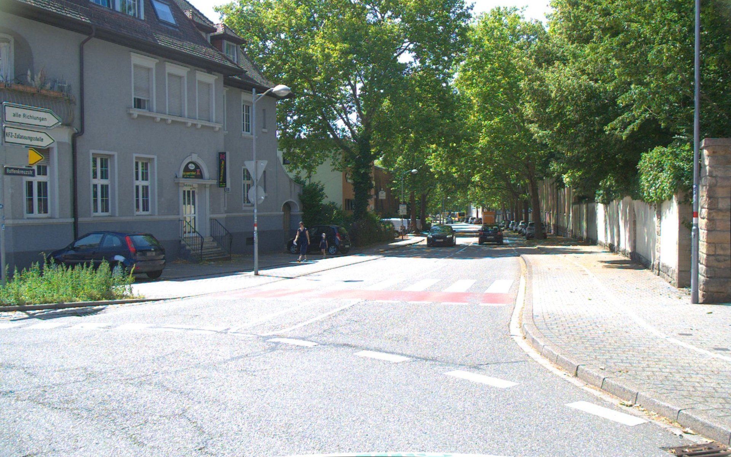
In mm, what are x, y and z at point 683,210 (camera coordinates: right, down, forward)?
(6944, -313, 13701)

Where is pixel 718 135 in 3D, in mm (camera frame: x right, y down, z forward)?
(7072, -1747, 12533)

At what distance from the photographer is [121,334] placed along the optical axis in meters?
9.12

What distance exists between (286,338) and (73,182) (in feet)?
53.2

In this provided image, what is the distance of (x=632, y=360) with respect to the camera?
6461 mm

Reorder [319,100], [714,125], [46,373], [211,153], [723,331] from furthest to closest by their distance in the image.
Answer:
[319,100], [211,153], [714,125], [723,331], [46,373]

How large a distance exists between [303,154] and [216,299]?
26706 mm

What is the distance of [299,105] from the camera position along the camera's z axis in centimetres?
4168

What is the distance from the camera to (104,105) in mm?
22852

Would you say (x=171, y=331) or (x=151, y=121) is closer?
(x=171, y=331)

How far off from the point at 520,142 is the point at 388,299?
32.4 m

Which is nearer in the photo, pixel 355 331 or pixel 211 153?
pixel 355 331

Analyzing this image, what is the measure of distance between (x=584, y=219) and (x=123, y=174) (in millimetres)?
33266

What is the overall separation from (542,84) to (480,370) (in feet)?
50.6

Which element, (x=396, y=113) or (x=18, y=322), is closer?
(x=18, y=322)

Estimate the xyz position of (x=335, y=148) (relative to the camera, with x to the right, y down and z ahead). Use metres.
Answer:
(-2.73, -5.49, 46.36)

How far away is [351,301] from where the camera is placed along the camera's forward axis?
1235 centimetres

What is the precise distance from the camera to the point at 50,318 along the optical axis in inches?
441

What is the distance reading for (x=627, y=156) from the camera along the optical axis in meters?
21.4

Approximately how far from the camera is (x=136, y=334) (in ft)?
30.1

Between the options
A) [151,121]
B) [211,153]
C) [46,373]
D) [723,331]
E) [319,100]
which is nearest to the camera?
[46,373]

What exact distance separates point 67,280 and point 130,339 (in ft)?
16.4

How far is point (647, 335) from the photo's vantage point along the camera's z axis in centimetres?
788
